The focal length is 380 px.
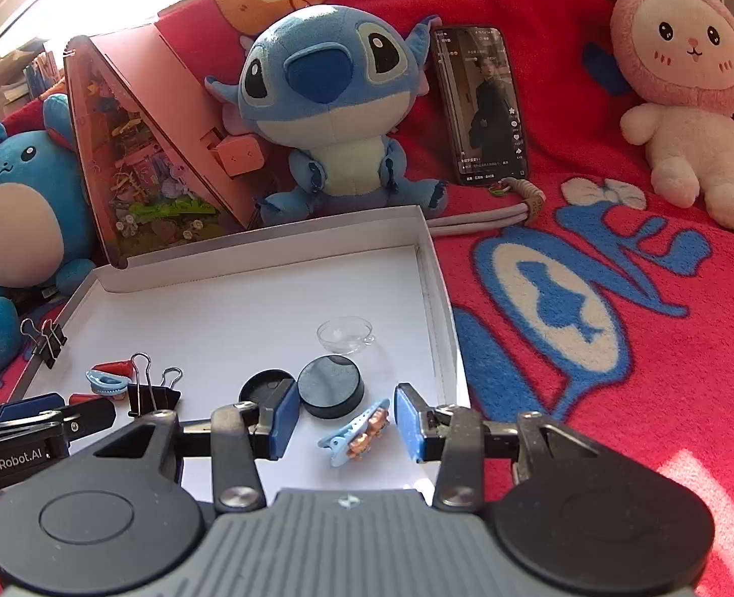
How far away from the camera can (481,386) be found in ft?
0.596

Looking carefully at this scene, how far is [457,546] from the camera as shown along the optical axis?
45mm

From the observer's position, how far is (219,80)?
312 mm

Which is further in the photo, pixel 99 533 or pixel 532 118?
pixel 532 118

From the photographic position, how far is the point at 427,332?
0.689 ft

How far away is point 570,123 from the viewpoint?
0.319 metres

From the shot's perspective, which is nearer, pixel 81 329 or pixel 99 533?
pixel 99 533

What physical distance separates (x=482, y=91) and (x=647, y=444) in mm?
320

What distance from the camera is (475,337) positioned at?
203 mm

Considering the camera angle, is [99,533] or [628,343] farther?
[628,343]

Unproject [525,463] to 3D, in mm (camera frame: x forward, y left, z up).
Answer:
(70, -34, -35)

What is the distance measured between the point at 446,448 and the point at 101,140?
369mm

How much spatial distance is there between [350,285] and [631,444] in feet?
0.639

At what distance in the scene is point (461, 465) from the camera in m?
0.069

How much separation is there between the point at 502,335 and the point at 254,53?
0.266m

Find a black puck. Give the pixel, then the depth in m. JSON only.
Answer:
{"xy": [331, 387], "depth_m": 0.184}

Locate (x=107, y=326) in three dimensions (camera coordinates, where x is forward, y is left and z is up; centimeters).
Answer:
(26.3, 21.8, -2.3)

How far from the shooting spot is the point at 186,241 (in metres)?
0.327

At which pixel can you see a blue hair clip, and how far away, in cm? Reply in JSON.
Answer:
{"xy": [355, 434], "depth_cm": 15.9}
